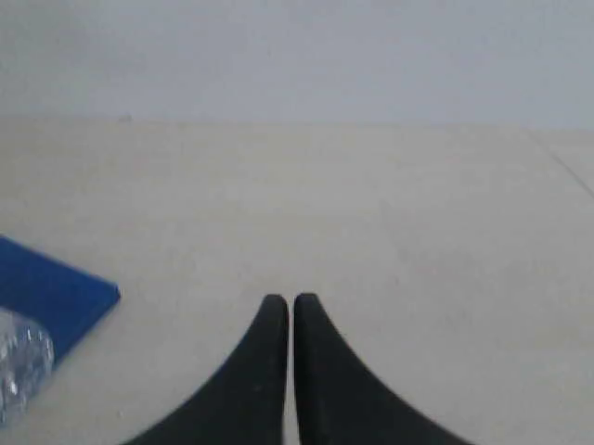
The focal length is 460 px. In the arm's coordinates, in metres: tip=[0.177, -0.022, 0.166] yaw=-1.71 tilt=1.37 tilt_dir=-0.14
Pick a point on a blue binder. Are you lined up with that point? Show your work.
Blue binder: at (55, 292)
Going straight down, the gripper lands: below the image
Gap right in the image ≈ -0.188 m
Gap up in the image ≈ 0.195 m
Image right, in the arm's axes = (cos(yaw), sin(yaw)) = (cos(-1.71), sin(-1.71)) = (-0.139, -0.990)
Image up, in the arm's axes = (-sin(yaw), cos(yaw)) = (0.990, -0.139)
Move = gap right × image right + gap up × image up = -0.188 × (-0.139, -0.990) + 0.195 × (0.990, -0.139) = (0.219, 0.159) m
New position = tip + move = (0.177, -0.022) + (0.219, 0.159) = (0.396, 0.137) m
Distance to move = √(0.219² + 0.159²) = 0.271 m
Lined up (within 0.02 m)? 0.271 ≥ 0.02, so no
